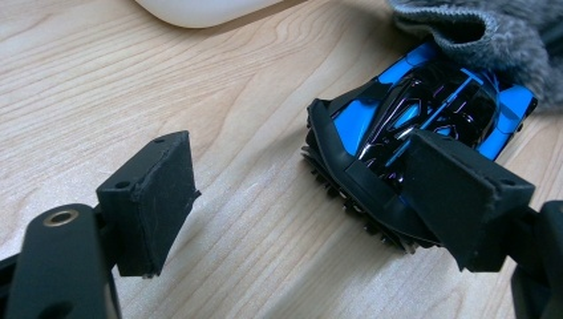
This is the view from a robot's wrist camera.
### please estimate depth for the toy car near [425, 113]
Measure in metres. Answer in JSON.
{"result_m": 0.116}

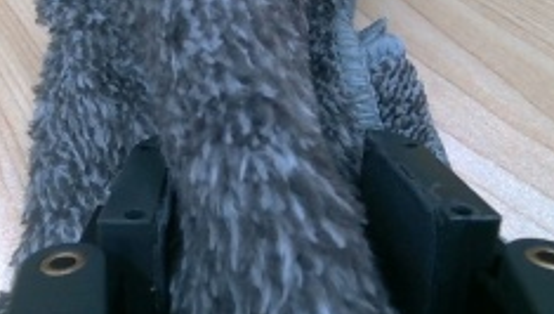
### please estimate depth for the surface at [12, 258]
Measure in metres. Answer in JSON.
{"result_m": 0.106}

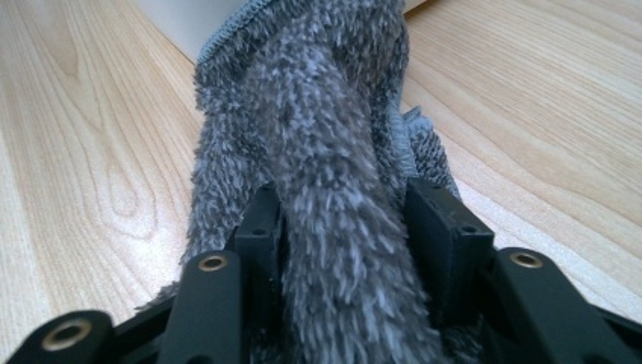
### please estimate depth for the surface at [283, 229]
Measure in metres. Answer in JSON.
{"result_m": 0.076}

